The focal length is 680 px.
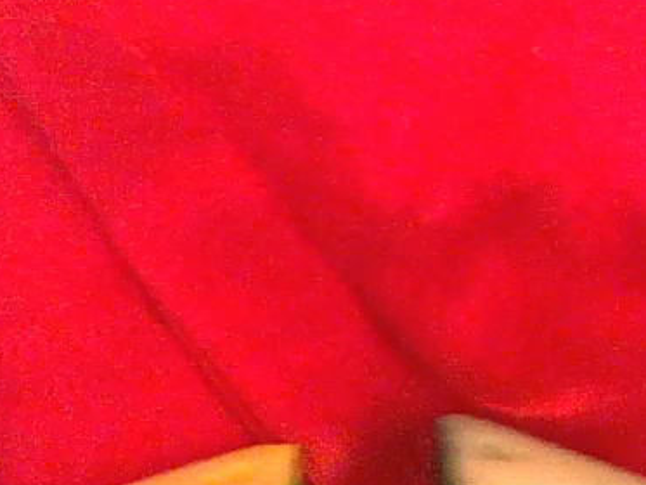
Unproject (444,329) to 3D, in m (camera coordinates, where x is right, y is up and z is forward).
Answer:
(0.017, -0.012, 0.096)

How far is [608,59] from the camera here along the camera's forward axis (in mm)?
99

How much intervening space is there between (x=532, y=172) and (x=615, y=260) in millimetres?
18

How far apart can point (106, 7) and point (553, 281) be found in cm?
7.4

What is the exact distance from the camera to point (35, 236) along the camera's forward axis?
3.63 inches

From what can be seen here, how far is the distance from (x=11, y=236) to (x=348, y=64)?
5.1 cm

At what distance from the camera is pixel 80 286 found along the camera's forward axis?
0.093 meters

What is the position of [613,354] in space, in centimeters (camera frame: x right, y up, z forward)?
(4.2, -1.6, 9.7)

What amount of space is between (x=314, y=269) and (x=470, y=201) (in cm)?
2.4

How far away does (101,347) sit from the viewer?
92 millimetres

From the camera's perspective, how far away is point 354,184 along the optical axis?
9.5 centimetres

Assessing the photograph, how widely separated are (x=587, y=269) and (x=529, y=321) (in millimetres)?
12

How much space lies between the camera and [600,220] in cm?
9.7

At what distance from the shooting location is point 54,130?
0.301 feet

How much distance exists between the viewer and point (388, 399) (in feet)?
0.315

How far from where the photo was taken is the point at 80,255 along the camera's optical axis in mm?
94

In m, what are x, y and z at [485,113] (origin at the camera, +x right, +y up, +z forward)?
(0.024, 0.019, 0.097)
